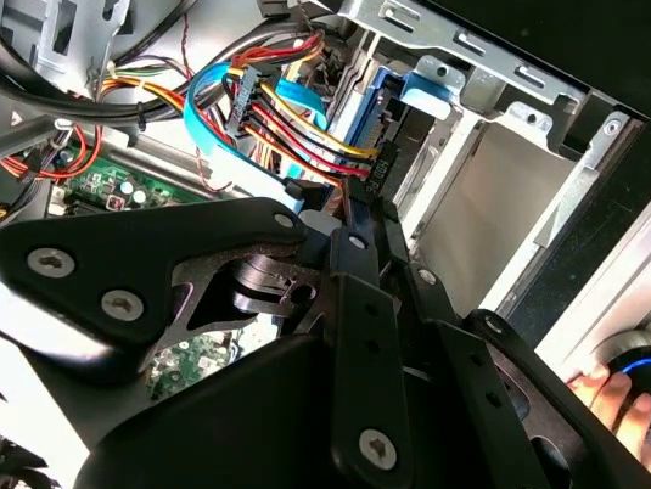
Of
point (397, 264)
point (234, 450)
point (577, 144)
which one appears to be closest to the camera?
point (234, 450)

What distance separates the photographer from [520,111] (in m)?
0.167

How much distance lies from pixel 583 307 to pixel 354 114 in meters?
0.312

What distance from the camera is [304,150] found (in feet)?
0.542

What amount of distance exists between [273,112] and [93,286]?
10.6cm

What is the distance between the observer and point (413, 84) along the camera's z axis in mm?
161

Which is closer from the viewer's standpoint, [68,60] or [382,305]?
[382,305]

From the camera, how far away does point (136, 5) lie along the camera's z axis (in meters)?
0.297

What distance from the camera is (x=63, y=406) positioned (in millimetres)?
65

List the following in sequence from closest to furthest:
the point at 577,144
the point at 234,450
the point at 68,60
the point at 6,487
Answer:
the point at 234,450 → the point at 577,144 → the point at 68,60 → the point at 6,487

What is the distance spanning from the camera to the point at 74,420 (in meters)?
0.064

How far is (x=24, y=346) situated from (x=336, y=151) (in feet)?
0.401

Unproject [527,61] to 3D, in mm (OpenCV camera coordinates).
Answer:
(64, -58, 151)

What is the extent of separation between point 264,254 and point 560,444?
0.240 ft

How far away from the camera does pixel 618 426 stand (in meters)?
0.375

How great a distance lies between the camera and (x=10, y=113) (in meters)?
0.250

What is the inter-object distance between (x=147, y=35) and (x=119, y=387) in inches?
11.37

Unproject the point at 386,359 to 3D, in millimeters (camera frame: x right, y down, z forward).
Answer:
(10, 20, 82)

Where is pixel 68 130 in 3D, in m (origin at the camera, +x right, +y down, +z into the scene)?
(-0.160, -0.071, 0.299)

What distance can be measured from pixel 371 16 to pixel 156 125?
22.2 cm

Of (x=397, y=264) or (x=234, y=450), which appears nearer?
(x=234, y=450)

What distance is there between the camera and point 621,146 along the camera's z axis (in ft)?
0.528

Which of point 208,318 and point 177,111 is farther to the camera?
point 177,111
